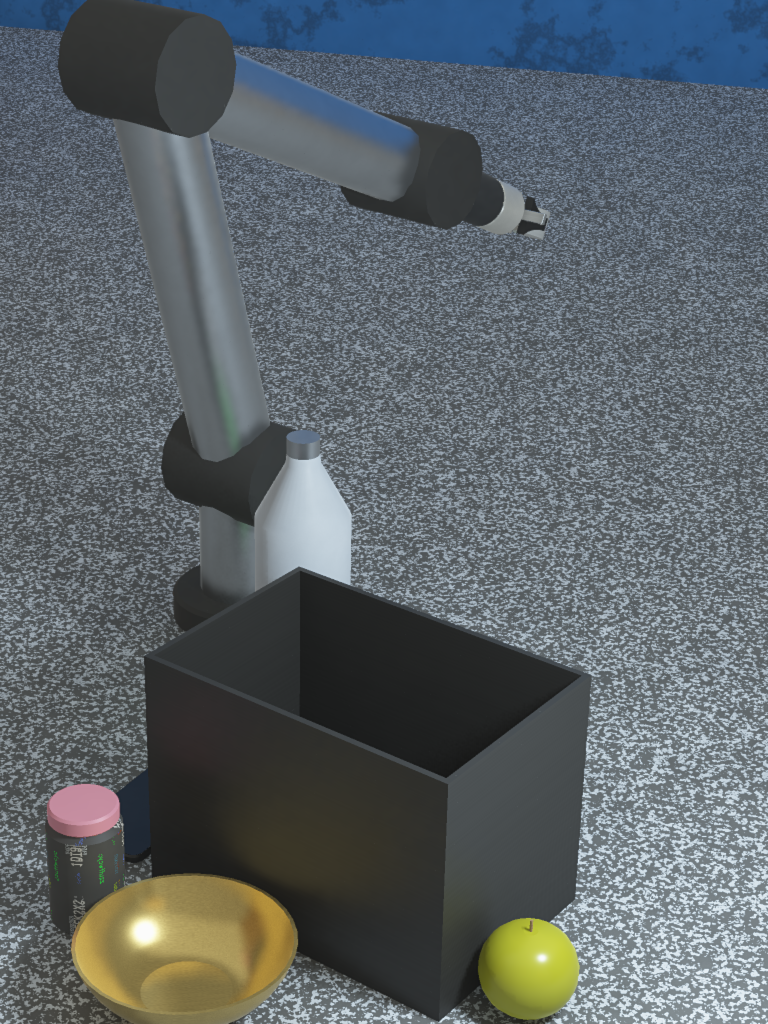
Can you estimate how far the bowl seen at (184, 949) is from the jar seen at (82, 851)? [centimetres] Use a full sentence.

The jar seen at (82, 851) and the bowl seen at (184, 949) are 12 cm apart.

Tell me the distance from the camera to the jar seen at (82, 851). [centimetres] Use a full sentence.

Looking through the camera, the jar seen at (82, 851) is about 166 cm away.

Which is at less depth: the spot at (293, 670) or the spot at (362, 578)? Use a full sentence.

Looking at the spot at (293, 670) and the spot at (362, 578), what sits nearer the lens is the spot at (293, 670).

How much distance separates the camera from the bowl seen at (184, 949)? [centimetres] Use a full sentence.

The camera sees the bowl seen at (184, 949) at a depth of 168 cm.

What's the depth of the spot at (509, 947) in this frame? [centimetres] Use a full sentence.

The estimated depth of the spot at (509, 947) from the camera is 159 cm.

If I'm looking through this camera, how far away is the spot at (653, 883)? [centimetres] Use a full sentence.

The spot at (653, 883) lies at roughly 178 cm from the camera.

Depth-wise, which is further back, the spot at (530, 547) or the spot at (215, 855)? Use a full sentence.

Between the spot at (215, 855) and the spot at (530, 547), the one that lies farther from the camera is the spot at (530, 547).

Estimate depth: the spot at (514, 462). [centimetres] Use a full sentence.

In camera coordinates, the spot at (514, 462) has a depth of 256 cm.

